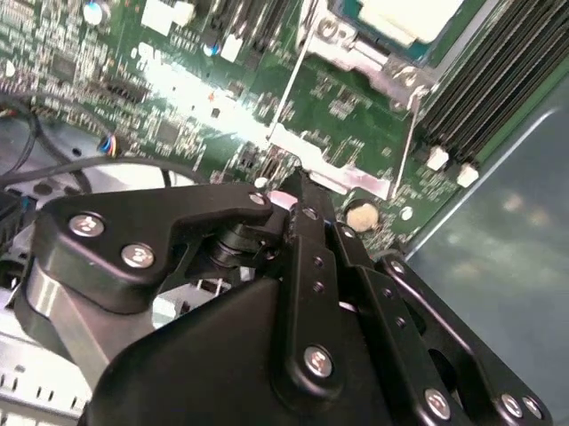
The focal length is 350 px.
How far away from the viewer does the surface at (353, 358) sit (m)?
about 0.077 meters
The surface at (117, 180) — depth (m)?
about 0.227 meters
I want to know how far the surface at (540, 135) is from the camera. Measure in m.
about 0.173 meters
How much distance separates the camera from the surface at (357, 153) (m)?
about 0.197 meters
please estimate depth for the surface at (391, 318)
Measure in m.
about 0.085 meters
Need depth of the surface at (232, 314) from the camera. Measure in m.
about 0.072 meters
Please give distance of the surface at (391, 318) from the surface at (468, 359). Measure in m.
about 0.026 meters
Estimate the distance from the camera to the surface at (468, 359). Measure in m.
about 0.091 meters
